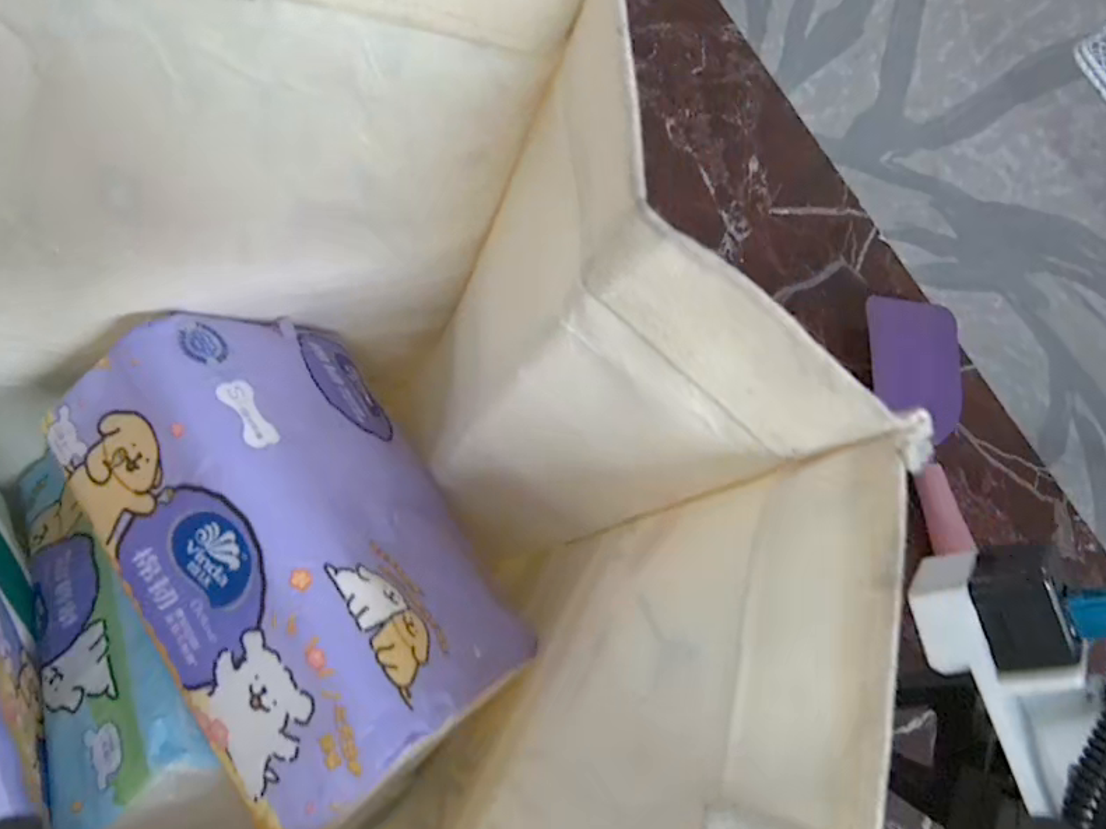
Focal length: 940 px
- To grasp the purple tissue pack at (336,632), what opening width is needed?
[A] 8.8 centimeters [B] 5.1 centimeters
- [A]
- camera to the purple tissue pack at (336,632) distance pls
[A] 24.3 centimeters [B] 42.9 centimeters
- [A]
